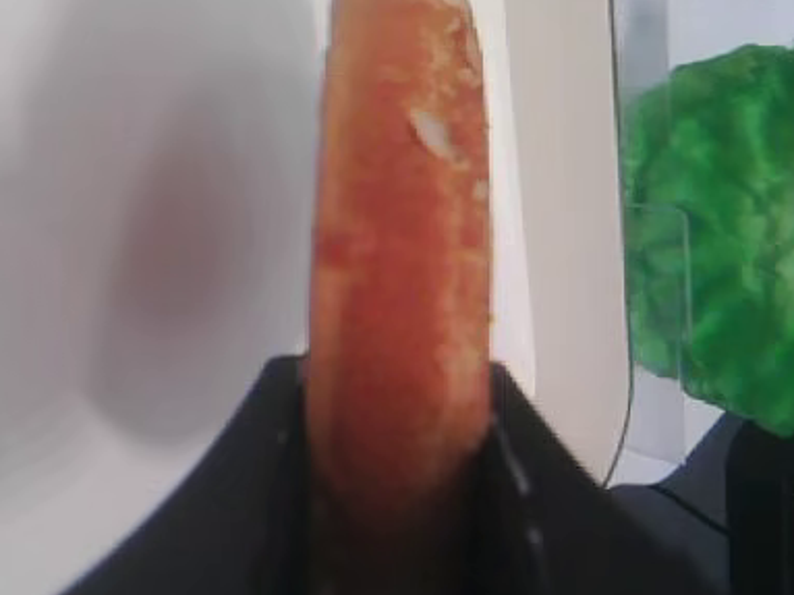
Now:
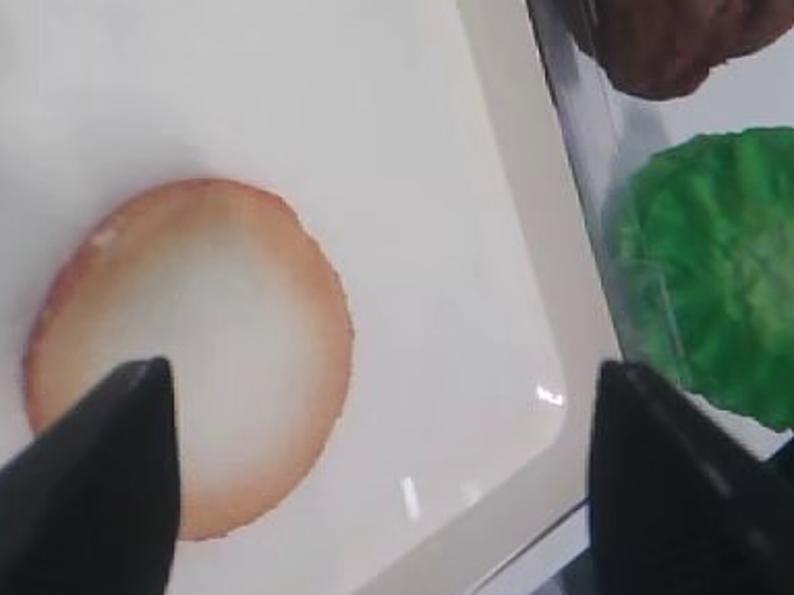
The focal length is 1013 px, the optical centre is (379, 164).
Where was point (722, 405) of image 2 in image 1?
[699, 394]
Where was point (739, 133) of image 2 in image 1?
out of view
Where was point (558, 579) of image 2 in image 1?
out of view
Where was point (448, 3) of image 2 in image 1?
out of view
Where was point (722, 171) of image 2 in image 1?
[785, 97]
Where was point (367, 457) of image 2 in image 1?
hidden
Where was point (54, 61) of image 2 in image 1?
out of view
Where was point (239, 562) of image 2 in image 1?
out of view
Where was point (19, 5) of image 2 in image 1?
out of view
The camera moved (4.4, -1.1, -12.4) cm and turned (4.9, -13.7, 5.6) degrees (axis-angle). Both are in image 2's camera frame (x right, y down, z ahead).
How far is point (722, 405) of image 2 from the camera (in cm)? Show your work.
In image 1: (699, 394)
Lens distortion: small
With the camera's turn undone = (699, 394) rotated by (-4.9, 13.7, -5.6) degrees = (1035, 471)
Shift in x = 1035 - 722 = 313 px
Pixels from centre = 1035 - 379 = 656 px
Depth = (focal length · move right - pixels from centre · move ahead) / shift = (1013 · 4.4 - 656 · (-12.4)) / 313 = (4457.2 - (-8134.4)) / 313 = 12591.6 / 313 = 40.2 cm
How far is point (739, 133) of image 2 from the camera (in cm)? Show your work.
In image 1: out of view, so can't triangulate
Estimated depth ≈ 34.8 cm
